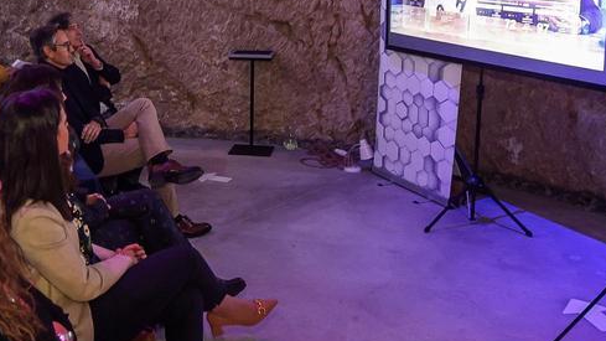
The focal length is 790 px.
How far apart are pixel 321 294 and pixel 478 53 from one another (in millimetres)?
1827

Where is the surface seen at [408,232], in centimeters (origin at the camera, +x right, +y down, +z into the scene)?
(62, 37, 503)

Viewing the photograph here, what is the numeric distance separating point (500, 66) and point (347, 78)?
6.90ft

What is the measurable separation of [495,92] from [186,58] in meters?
2.79

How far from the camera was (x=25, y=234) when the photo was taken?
2.47m

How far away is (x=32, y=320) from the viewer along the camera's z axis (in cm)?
179

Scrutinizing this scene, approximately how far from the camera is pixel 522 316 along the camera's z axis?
4.00 metres

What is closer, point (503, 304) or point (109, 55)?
point (503, 304)

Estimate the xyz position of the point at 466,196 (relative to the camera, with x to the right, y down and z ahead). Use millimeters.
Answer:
(1073, 164, 5563)

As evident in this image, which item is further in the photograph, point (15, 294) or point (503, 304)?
point (503, 304)

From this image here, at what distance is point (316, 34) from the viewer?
6766mm

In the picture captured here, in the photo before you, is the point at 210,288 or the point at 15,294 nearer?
the point at 15,294

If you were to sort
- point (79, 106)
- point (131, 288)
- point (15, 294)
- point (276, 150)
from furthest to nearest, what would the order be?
1. point (276, 150)
2. point (79, 106)
3. point (131, 288)
4. point (15, 294)

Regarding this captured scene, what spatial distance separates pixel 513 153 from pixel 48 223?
13.5 ft

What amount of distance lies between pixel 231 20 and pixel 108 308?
465cm

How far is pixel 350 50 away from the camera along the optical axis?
665cm

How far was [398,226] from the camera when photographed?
5.13 meters

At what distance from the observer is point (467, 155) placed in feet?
20.0

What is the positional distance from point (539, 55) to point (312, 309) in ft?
6.26

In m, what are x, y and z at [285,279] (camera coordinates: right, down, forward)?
(-0.11, 0.59, 4.34)

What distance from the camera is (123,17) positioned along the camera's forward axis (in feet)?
23.3

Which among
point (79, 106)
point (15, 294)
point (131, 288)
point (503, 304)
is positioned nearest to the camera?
point (15, 294)

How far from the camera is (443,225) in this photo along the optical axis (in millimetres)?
5153
